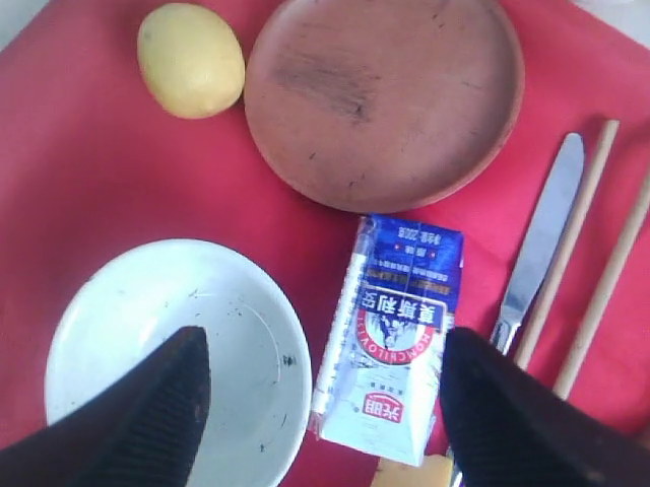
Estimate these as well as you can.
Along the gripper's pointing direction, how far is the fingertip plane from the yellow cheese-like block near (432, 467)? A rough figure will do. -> The yellow cheese-like block near (432, 467) is 8 cm ahead.
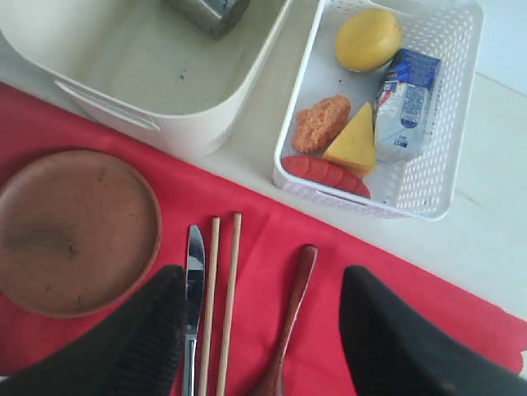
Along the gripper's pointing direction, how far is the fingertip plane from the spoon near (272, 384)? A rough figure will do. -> The spoon near (272, 384) is 17 cm ahead.
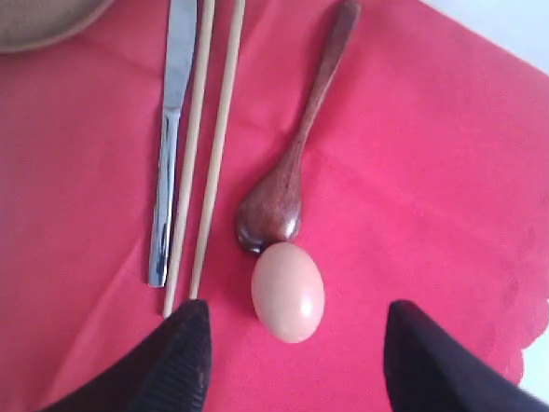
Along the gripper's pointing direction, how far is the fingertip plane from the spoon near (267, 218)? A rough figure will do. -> The spoon near (267, 218) is 16 cm ahead.
